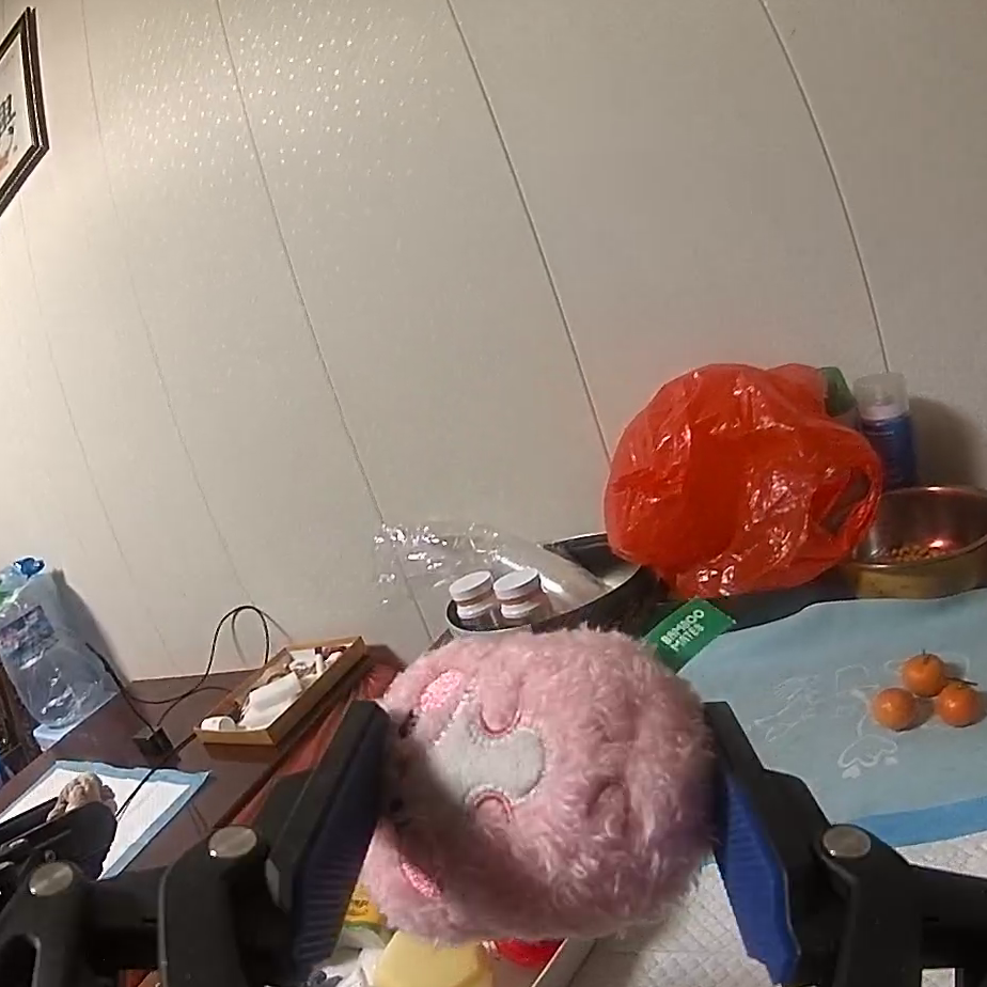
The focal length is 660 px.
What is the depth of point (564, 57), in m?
0.691
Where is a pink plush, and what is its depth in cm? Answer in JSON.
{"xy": [548, 772], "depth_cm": 10.1}
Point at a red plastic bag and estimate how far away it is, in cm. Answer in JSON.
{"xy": [738, 488], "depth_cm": 62.1}
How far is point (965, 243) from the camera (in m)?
0.627
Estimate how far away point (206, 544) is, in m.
1.222
